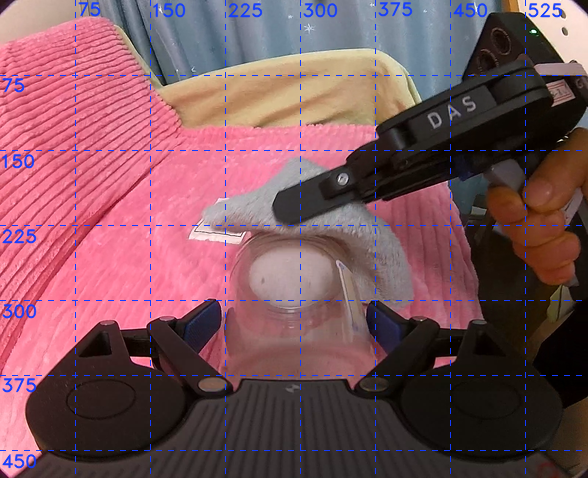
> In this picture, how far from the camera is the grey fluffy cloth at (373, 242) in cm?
14.5 centimetres
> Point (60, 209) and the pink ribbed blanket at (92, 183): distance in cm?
7.8 centimetres
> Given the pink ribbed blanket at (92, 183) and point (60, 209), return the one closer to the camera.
point (60, 209)
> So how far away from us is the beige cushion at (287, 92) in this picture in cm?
50.3 centimetres
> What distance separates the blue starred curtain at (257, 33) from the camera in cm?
52.3 centimetres
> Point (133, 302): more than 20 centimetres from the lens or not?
yes
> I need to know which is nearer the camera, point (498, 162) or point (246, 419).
point (246, 419)
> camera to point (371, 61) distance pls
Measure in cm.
41.6 centimetres
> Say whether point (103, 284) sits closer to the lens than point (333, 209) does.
no
